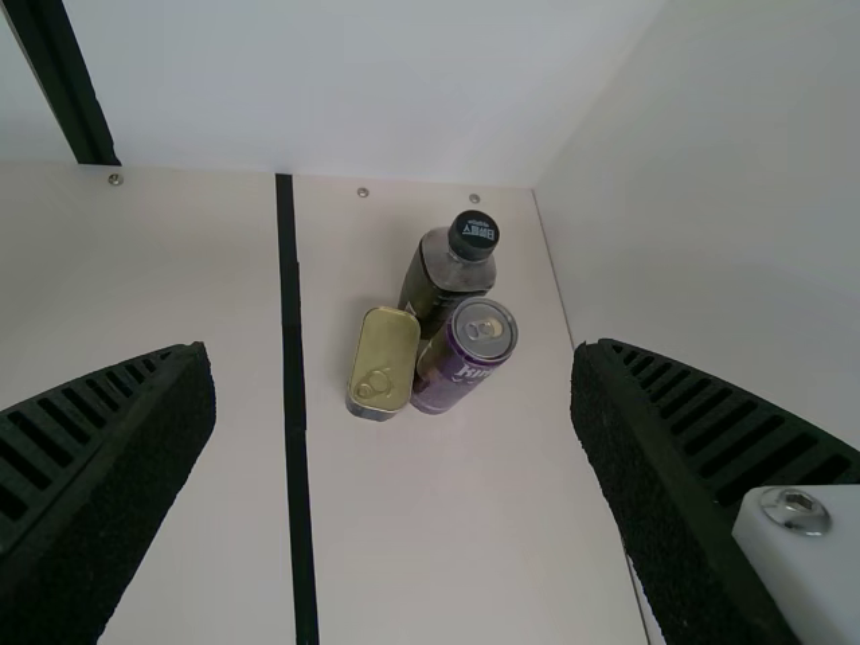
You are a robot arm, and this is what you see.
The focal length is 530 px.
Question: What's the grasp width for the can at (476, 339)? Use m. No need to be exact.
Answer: roughly 0.05 m

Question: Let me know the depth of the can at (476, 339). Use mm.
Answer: Its depth is about 401 mm.

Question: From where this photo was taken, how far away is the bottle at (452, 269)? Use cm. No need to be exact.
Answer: Approximately 45 cm.

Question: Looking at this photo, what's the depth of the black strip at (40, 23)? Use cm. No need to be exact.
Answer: About 40 cm.

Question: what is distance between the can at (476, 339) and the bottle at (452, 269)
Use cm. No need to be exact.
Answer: roughly 8 cm

